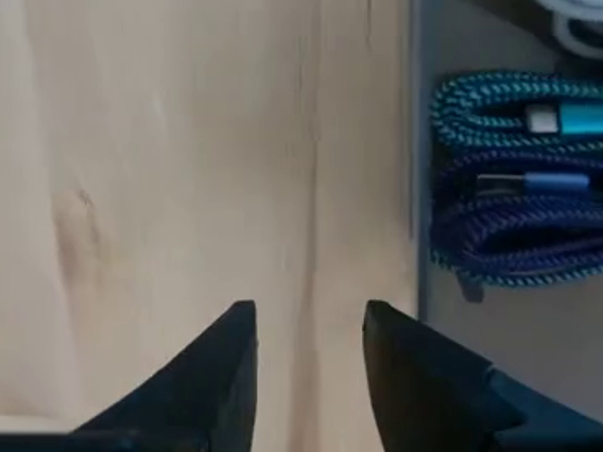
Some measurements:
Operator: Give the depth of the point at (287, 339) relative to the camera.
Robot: 20.0 centimetres.
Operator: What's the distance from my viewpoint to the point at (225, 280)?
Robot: 19.2 centimetres.
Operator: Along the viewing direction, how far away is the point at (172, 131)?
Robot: 17.5 centimetres.
